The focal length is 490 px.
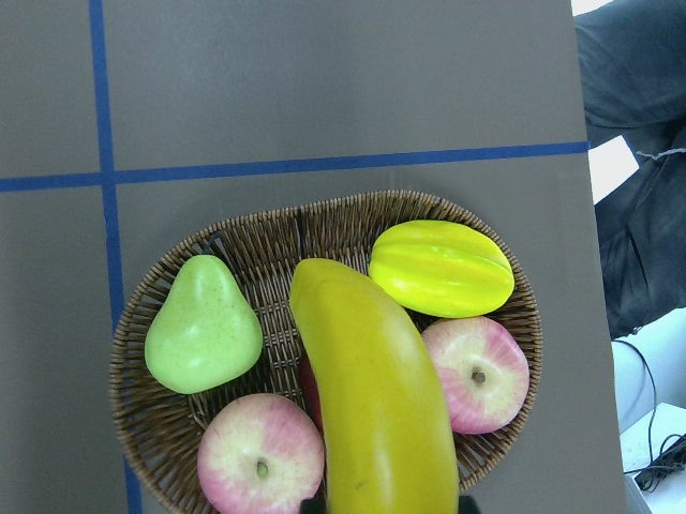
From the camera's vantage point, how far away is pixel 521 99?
426 mm

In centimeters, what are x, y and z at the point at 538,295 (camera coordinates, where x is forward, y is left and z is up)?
(42.2, -16.7, -3.4)

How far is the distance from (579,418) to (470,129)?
26.3cm

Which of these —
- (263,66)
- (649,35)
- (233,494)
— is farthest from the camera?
(649,35)

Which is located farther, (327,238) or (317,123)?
(317,123)

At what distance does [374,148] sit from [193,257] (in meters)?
0.171

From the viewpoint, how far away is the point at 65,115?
0.375 m

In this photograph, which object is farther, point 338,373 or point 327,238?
point 327,238

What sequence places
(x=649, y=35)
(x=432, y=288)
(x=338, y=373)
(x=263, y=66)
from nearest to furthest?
(x=338, y=373), (x=432, y=288), (x=263, y=66), (x=649, y=35)

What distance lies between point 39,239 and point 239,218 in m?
0.158

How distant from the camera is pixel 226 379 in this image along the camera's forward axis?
320 millimetres

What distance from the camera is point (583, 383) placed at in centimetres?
42.2

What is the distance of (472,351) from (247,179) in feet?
0.702

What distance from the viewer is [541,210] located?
0.425 m

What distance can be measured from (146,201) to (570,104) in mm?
366

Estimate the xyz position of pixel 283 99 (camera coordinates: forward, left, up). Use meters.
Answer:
(0.399, 0.048, 0.126)

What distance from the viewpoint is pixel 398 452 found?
11.9 centimetres

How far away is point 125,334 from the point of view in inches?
13.20

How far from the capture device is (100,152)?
0.378 m

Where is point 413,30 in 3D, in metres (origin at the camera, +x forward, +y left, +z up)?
(0.415, -0.059, 0.189)

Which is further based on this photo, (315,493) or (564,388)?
(564,388)

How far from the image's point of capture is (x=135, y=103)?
1.255 ft

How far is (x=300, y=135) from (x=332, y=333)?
278 mm
